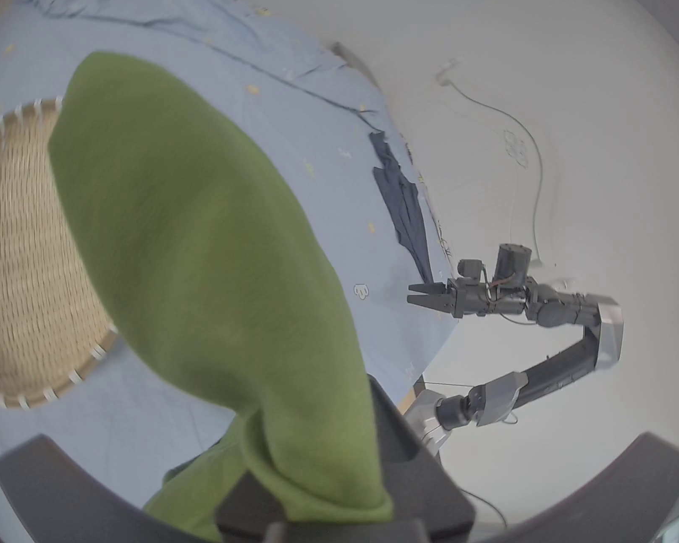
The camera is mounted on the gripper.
- What's the range from the camera to the surface at (453, 184) in cm? Round it.
- about 105 cm
- Is the separation between the surface at (420, 369) and the camera under 140 cm? Reply YES or NO.
- YES
- Quick one: the surface at (406, 360) nearer the lens than the surface at (350, 83)? Reply YES or NO.
- YES
- Depth to the surface at (323, 228), please. (Unit: cm) Round it.
- about 44 cm
- Estimate the camera's range to the surface at (474, 418). (Unit: cm) Round it.
- about 41 cm
